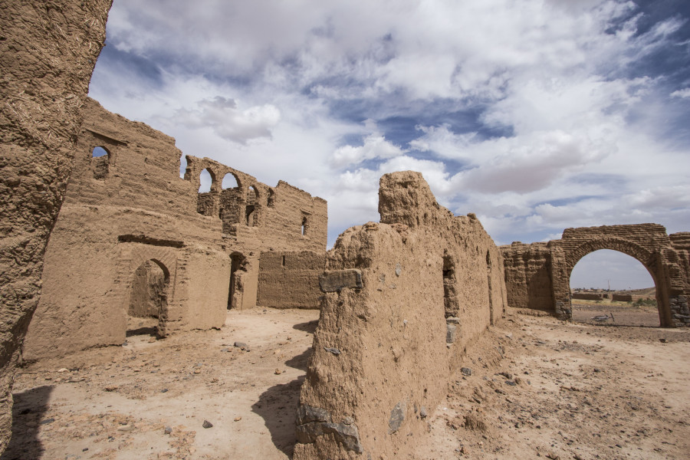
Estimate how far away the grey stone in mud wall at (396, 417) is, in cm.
323.2
